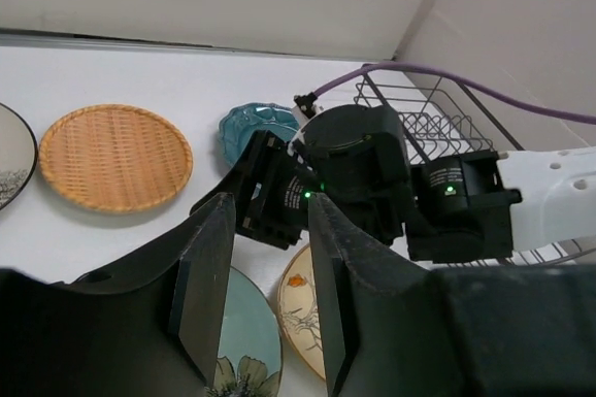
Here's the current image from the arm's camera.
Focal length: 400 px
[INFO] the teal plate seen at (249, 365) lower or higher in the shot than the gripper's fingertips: lower
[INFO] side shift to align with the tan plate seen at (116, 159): 8.2in left
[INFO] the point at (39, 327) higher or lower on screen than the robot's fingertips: lower
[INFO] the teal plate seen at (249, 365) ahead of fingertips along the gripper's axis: 0.2in
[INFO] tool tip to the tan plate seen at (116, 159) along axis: 9.2in
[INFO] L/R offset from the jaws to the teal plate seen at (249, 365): 1.2in left
